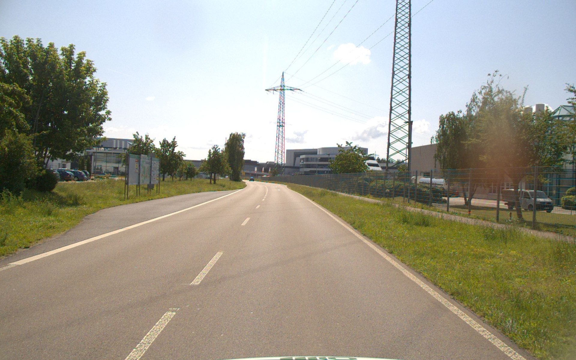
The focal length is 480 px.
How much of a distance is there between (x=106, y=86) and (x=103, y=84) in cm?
24

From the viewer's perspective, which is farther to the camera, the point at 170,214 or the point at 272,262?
the point at 170,214

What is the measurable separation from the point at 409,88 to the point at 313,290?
62022mm

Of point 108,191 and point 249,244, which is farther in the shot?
point 108,191

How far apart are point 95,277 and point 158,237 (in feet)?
15.8

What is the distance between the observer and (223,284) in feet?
22.8

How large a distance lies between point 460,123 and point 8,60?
37.3 meters

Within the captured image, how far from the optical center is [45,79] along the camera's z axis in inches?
925

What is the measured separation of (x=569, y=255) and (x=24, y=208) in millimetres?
15323

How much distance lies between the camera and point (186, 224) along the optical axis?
15.6 metres

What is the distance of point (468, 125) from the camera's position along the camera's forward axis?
46.4 m

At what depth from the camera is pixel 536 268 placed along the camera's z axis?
840cm

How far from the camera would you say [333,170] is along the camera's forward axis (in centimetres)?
6688

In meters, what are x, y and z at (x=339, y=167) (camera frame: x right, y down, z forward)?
(6.10, -1.18, 63.68)

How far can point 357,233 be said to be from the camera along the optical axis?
13.7m

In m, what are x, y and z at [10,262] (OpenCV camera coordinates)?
(-5.02, 1.44, 8.62)

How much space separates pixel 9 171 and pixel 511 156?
66.5 ft

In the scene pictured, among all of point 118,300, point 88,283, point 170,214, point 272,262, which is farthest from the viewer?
point 170,214

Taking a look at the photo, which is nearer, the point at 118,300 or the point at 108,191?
the point at 118,300

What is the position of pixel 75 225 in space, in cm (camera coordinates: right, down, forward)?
(-673, 142, 1499)

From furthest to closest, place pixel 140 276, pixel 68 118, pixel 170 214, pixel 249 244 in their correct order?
pixel 68 118, pixel 170 214, pixel 249 244, pixel 140 276

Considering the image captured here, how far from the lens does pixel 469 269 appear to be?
808cm

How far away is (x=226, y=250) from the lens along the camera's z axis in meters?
10.3
